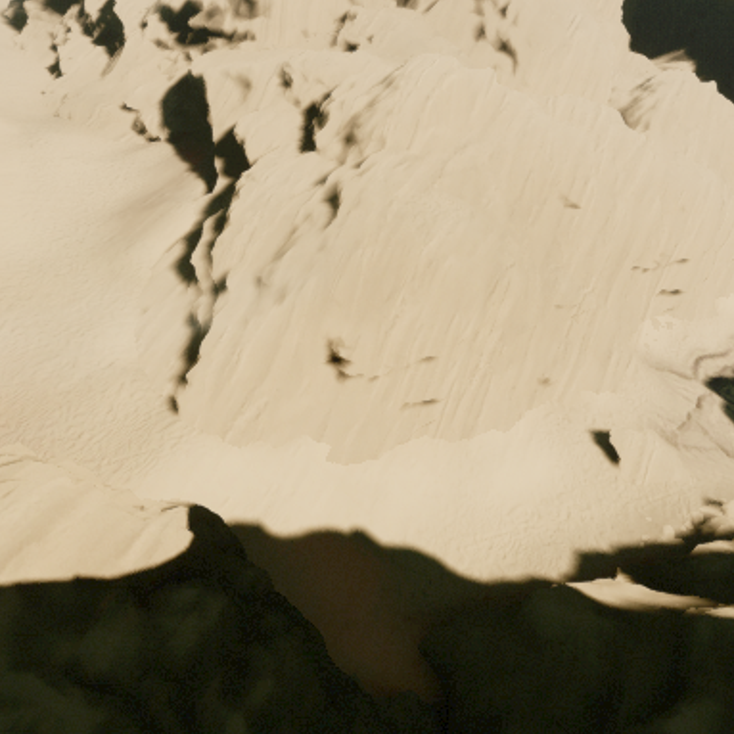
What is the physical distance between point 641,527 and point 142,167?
39948 mm

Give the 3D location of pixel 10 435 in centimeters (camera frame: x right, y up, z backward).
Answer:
(-1513, -274, -2704)

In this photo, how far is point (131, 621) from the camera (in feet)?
42.6

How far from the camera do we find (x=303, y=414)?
29128 mm

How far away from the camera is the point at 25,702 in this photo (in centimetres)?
1110

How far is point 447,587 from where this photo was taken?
91.5 ft

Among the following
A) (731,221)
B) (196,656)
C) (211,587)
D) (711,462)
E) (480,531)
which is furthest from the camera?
(731,221)

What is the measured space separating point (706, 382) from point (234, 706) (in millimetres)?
39344

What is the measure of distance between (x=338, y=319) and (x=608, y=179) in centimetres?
2275

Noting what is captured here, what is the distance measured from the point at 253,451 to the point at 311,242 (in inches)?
395

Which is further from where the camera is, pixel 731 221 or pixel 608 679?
pixel 731 221

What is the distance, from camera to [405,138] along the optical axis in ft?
104

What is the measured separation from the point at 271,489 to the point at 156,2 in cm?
4663

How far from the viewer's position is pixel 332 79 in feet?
124

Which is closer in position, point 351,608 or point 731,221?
point 351,608

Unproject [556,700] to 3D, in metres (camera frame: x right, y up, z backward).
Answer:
(6.25, -10.72, -21.46)

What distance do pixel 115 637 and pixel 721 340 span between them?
47.9 metres

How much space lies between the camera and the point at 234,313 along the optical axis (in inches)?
1154

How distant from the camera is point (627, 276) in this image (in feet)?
142

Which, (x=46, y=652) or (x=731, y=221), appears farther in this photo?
(x=731, y=221)

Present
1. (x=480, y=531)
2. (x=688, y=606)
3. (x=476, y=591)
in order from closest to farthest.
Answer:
(x=688, y=606) → (x=476, y=591) → (x=480, y=531)

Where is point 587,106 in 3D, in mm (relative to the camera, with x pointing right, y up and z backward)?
(15863, 18804, -41656)

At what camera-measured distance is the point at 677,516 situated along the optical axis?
32.6 m
